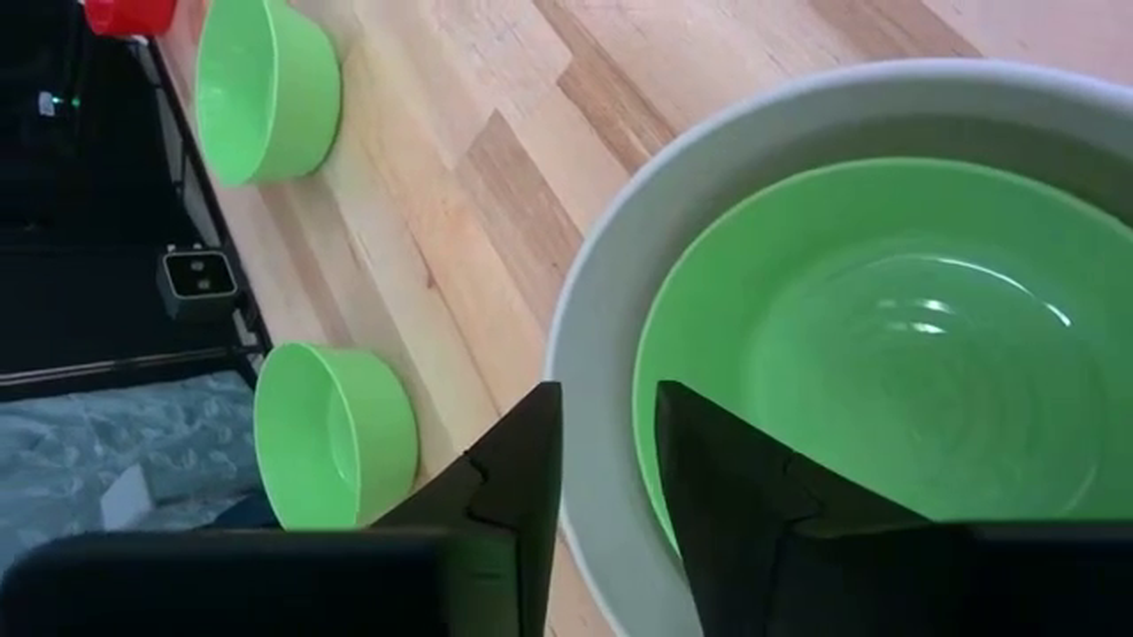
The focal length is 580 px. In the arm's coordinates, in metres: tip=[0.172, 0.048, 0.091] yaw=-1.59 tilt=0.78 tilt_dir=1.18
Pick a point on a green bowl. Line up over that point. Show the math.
Green bowl: at (866, 354)
Going straight down, the gripper lands at: (798, 355)
Gap right in the picture ~ 0.018 m
Gap up in the picture ~ 0.002 m
Picture right, in the arm's axes = (cos(yaw), sin(yaw)) = (cos(-1.59), sin(-1.59)) = (-0.019, -1.000)
Picture up, in the arm's axes = (-sin(yaw), cos(yaw)) = (1.000, -0.019)
Move = gap right * picture right + gap up * picture up = 0.018 * (-0.019, -1.000) + 0.002 * (1.000, -0.019) = (0.002, -0.018) m
Goal = tip + move = (0.172, 0.048) + (0.002, -0.018) = (0.174, 0.030) m
Distance to move = sqrt(0.002**2 + (-0.018)**2) = 0.018 m
Lined up to begin with (within 0.02 m)? 0.018 < 0.02, so yes
